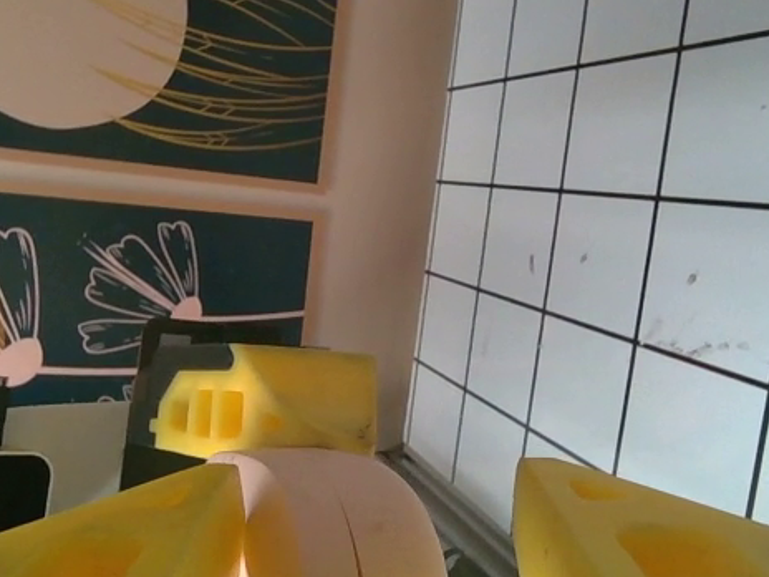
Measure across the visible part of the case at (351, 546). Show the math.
Real size ≈ 2.8 cm
Edges: (244, 546), (440, 546)
Apparent size = 440 - 244 = 196 px
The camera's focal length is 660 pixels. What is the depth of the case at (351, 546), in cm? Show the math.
Depth = focal length · real size / apparent size = 660 · 2.8 / 196 = 9.4 cm
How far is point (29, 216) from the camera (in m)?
0.645
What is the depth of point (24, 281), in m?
0.649
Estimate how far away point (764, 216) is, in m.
0.372
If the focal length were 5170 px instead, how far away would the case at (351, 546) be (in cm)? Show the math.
Depth = focal length · real size / apparent size = 5170 · 2.8 / 196 = 73.9 cm
